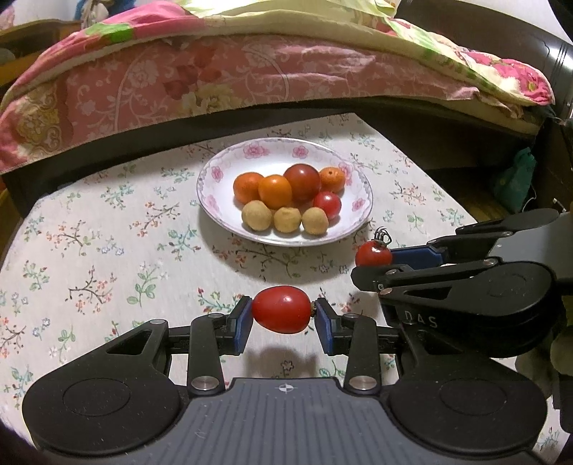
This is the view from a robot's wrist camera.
[request] does the surface at 318,195 exceed 20 in in distance from the camera
[reply] no
[request] Say the depth of the surface at 203,276. Tell me briefly.
[reply] 9 in, roughly.
[request] nearer the camera? the surface at 467,152 or the surface at 186,340
Tell me briefly.
[reply] The surface at 186,340 is nearer.
[request] Does the surface at 312,214 appear deeper in the image than the surface at 273,119?
[reply] no
[request] Tell me the distance from the viewpoint to the surface at 374,313. Tell me briefly.
[reply] Depth: 9 in.
[request] Between the surface at 312,214 and the surface at 467,152, how far is it? Tell me briefly.
[reply] 28 in or so.
